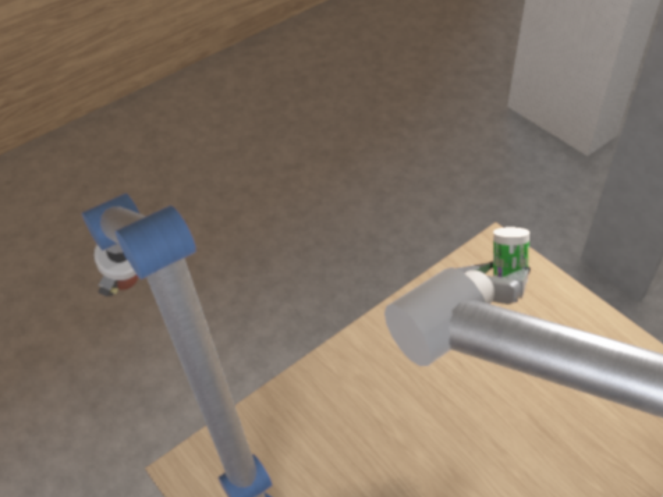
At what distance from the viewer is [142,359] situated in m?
2.774

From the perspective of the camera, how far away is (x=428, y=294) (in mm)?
1064

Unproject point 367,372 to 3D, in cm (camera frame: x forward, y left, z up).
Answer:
(160.5, -8.0, -27.7)

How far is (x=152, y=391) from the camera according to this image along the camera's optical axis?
267.8cm

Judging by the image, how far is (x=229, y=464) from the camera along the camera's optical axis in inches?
46.70

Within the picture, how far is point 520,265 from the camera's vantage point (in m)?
1.285

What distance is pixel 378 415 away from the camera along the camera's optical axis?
153.2cm

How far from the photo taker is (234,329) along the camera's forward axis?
284.8 centimetres

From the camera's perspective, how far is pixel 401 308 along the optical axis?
1052mm

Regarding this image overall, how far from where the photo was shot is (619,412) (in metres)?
1.505
